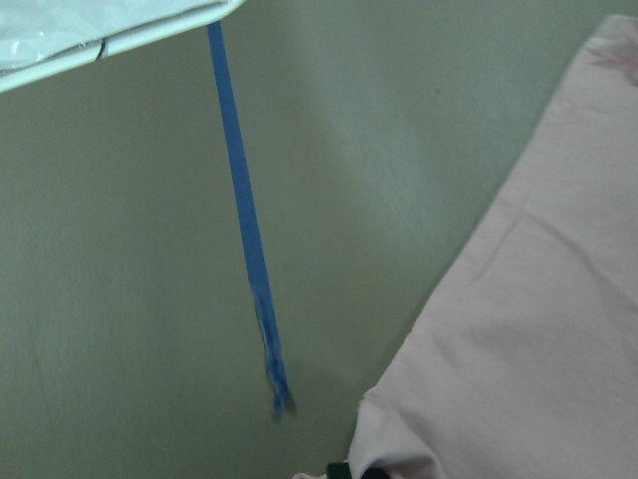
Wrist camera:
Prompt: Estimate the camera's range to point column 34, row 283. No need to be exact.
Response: I'd estimate 0.26 metres.

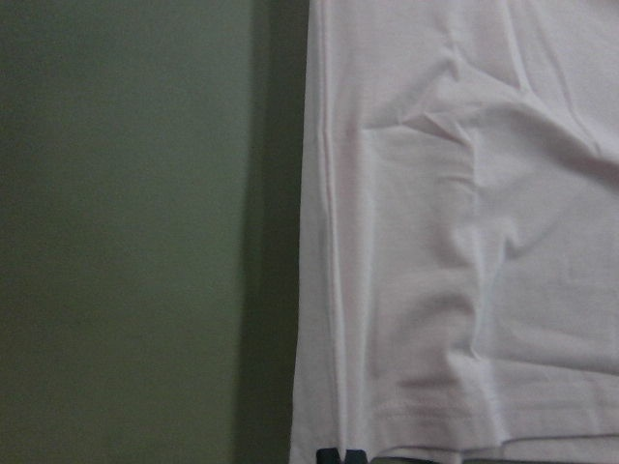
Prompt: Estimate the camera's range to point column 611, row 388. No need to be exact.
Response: I'd estimate 0.25 metres.

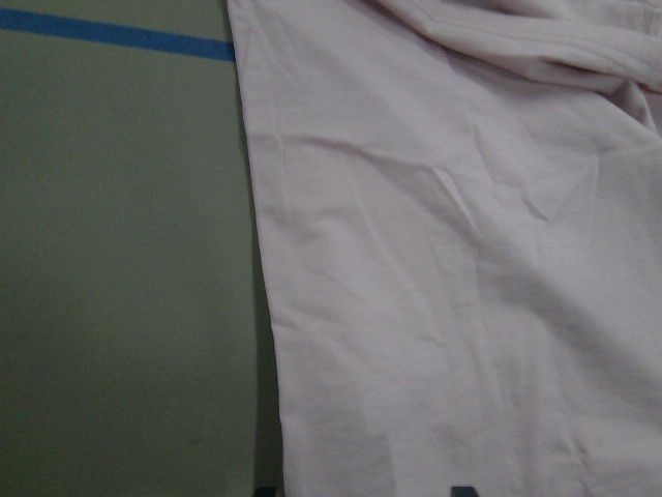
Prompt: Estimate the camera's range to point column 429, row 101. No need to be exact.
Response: I'd estimate 0.24 metres.

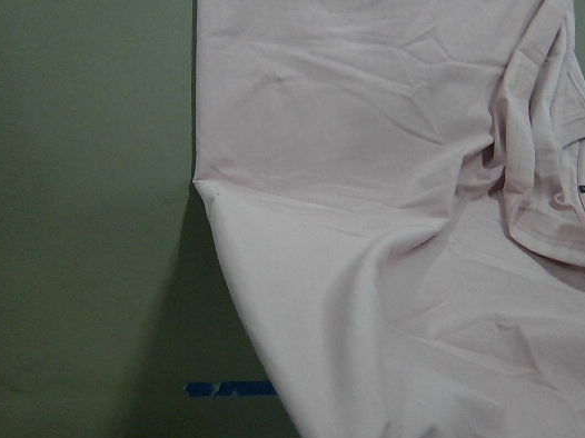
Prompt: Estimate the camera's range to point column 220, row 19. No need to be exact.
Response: I'd estimate 0.38 metres.

